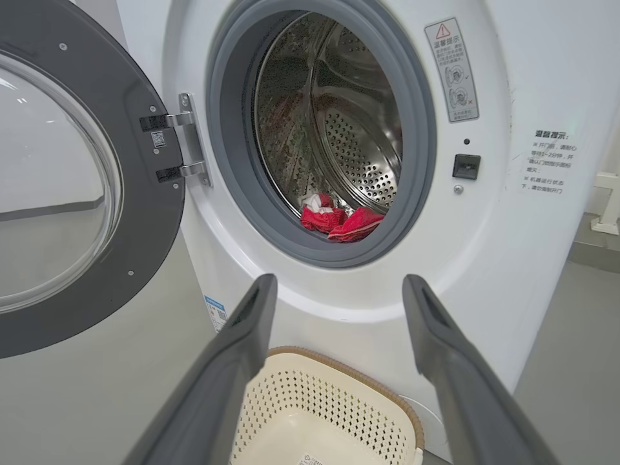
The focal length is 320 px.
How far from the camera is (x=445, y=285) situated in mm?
327

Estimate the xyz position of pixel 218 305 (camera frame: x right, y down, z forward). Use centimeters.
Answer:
(-19.1, 15.3, 66.8)

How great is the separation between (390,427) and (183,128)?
53.1 centimetres

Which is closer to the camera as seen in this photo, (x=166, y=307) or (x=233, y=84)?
(x=233, y=84)

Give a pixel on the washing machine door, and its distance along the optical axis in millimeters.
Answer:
(146, 194), 463 millimeters

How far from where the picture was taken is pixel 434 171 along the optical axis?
302 millimetres

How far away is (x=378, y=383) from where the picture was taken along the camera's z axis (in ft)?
1.487

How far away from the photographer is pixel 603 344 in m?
0.593

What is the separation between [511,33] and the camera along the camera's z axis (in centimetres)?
20.8

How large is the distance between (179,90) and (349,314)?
0.412 metres

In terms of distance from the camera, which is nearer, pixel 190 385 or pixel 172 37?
pixel 190 385

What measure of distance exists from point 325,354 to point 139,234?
13.22 inches

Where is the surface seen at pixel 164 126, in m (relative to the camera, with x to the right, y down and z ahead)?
(-0.207, -0.150, 0.456)

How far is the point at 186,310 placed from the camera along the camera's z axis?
2.791 ft

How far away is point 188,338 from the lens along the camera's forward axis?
754 mm

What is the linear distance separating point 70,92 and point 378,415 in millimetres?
579

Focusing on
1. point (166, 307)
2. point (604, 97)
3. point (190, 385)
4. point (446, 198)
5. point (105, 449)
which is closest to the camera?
point (190, 385)

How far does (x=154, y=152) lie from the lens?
17.90 inches

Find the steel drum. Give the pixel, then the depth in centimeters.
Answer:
(363, 154), 72.6 centimeters
